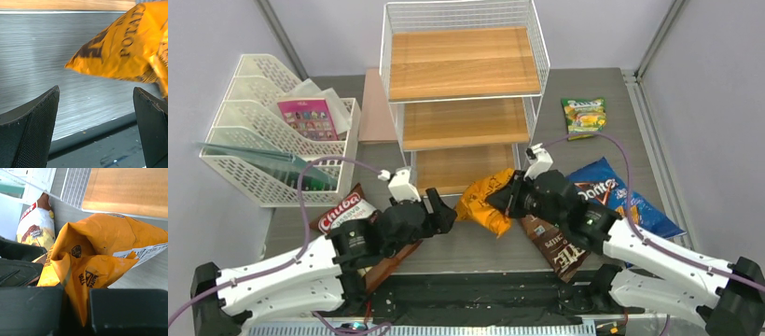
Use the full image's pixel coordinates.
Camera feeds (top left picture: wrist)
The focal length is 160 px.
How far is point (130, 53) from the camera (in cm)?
15.9
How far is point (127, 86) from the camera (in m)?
0.356
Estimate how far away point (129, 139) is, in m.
0.355
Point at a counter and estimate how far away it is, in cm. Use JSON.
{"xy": [32, 63], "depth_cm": 25.3}
